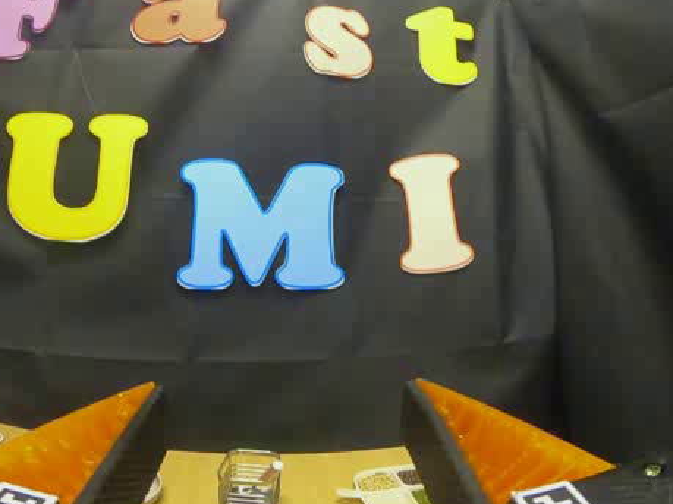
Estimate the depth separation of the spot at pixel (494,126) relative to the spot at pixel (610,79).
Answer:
~224mm
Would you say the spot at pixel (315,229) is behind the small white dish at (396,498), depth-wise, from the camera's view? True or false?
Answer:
true
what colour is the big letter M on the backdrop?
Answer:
light blue with a darker blue edge
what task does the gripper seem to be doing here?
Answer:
unclear, nothing gripped yet
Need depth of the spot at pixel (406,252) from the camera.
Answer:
~952mm
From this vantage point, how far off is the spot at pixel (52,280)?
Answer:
~855mm
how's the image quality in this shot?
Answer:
A bit soft and low-res, but bright enough to make things out.
